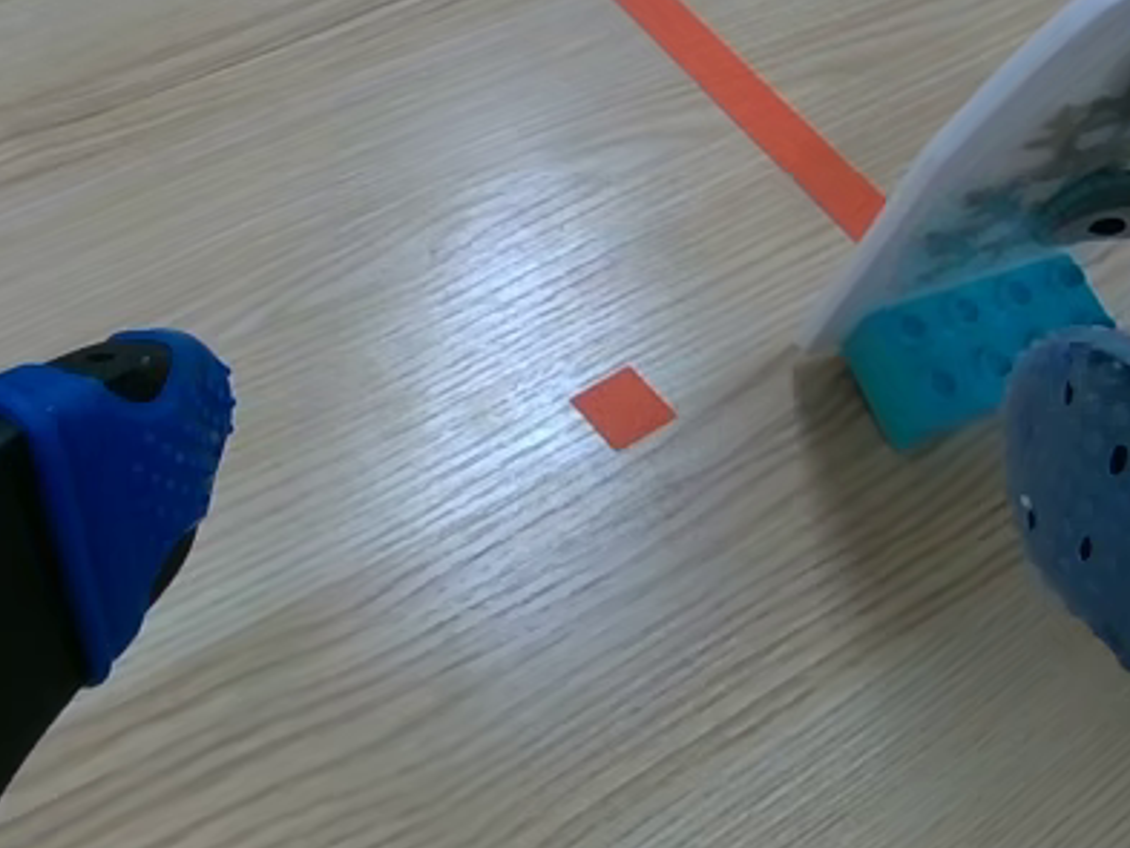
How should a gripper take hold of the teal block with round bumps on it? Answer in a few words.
Gently, by its opposite sides
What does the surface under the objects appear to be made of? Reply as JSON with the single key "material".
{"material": "wood"}
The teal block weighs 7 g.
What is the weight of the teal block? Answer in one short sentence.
The teal block weighs 7 g.
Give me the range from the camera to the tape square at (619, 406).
11 inches.
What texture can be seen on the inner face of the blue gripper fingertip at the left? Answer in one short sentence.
It is covered in small raised bumps.
